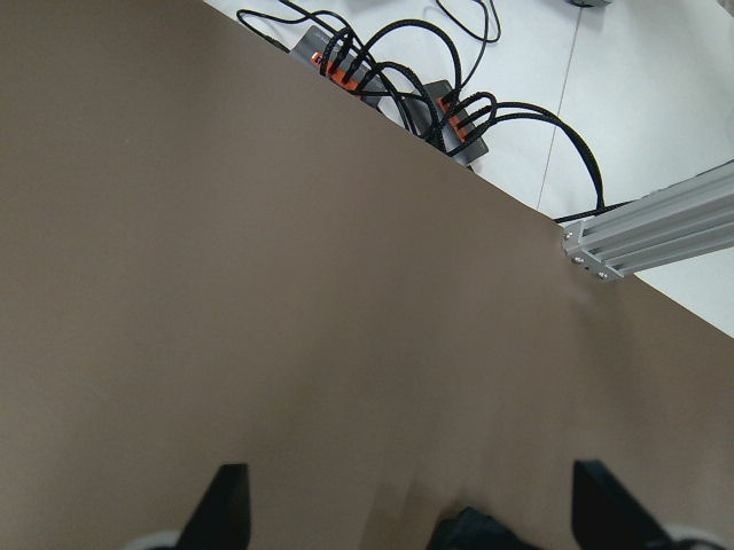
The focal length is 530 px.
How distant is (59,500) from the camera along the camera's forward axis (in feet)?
0.933

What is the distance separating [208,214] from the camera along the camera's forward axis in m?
0.369

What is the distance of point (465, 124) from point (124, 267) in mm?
370

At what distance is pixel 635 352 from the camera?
0.527 metres

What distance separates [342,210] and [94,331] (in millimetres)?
195

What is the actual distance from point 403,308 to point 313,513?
162 millimetres

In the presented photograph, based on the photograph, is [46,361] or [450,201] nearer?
[46,361]

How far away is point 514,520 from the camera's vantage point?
0.406 m

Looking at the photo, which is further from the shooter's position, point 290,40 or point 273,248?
point 290,40

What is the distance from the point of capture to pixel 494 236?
490 millimetres

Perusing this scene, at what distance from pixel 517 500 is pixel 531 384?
9.5 centimetres

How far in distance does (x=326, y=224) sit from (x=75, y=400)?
0.672ft

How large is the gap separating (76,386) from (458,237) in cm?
31.2

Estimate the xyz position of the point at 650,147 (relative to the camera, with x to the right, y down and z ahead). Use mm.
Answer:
(417, -192, 784)

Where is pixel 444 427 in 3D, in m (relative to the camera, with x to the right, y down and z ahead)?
(0.058, 0.114, 0.403)

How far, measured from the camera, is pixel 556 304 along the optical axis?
0.502 meters

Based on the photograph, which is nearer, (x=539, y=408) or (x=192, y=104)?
(x=192, y=104)

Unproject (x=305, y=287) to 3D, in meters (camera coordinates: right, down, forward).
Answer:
(-0.045, 0.007, 0.387)

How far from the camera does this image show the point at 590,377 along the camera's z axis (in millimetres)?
490

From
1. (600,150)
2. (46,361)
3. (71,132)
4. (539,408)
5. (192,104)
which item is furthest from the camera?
(600,150)

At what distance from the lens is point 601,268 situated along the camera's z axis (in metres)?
0.523

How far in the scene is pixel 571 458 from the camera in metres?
0.449

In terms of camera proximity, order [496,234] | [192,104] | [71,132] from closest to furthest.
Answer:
[71,132] < [192,104] < [496,234]
